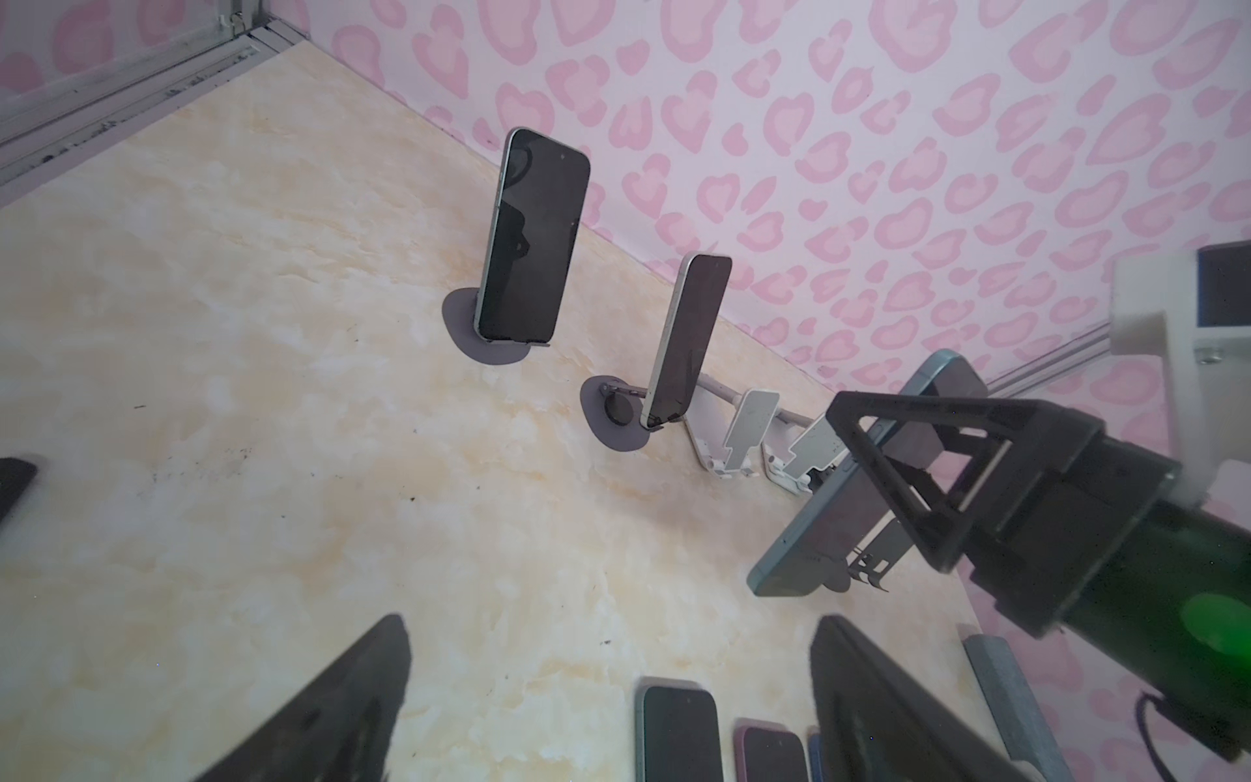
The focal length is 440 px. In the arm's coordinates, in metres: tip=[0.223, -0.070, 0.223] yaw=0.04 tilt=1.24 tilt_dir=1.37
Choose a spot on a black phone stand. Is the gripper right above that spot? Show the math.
Black phone stand: pixel (610, 400)
Spot straight below the gripper: (380, 721)
Error right in the picture ≈ 0.140 m
Error up in the picture ≈ 0.258 m
Picture right, in the arm's axes = (cos(yaw), sin(yaw)) = (cos(0.04), sin(0.04)) = (0.999, 0.040)
Picture up, in the arm's axes = (-sin(yaw), cos(yaw)) = (-0.040, 0.999)
Move = error right × picture right + error up × picture up = 0.140 × (0.999, 0.040) + 0.258 × (-0.040, 0.999) = (0.130, 0.263) m
New position = tip + move = (0.223, -0.070) + (0.130, 0.263) = (0.353, 0.193) m
Distance to move = √(0.130² + 0.263²) = 0.293 m
Lined up (within 0.02 m)? 0.293 ≥ 0.02, so no
